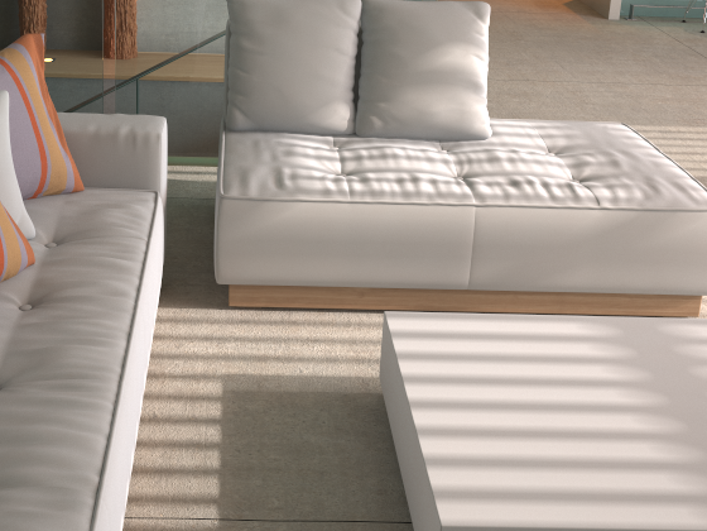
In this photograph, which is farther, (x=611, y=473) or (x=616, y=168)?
(x=616, y=168)

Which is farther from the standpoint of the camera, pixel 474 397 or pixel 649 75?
pixel 649 75

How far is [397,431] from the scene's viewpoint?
281 centimetres

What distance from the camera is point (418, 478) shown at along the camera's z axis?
2499 millimetres

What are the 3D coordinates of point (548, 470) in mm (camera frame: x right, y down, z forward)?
(403, 421, 2441)

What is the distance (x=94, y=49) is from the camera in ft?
14.8

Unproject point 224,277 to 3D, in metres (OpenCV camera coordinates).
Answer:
(-0.40, 0.04, 3.46)

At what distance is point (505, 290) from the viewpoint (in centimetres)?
357

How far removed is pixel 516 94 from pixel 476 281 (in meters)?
2.82

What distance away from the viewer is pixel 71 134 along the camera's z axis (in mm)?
3286

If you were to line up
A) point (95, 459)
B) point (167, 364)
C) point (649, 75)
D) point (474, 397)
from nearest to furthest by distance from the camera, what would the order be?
point (95, 459)
point (474, 397)
point (167, 364)
point (649, 75)

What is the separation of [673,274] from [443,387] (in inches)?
47.1

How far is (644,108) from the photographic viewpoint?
602 cm

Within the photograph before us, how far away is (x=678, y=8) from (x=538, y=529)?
6890 millimetres

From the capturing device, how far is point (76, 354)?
7.87ft

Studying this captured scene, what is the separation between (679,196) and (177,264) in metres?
1.65

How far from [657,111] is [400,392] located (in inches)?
146

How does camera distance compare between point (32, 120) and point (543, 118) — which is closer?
point (32, 120)

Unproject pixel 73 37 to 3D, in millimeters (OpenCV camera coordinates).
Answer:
(-1153, -934, 4467)

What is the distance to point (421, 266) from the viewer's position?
349cm

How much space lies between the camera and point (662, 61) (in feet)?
23.1

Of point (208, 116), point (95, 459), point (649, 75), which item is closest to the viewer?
point (95, 459)

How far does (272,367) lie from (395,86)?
120 cm
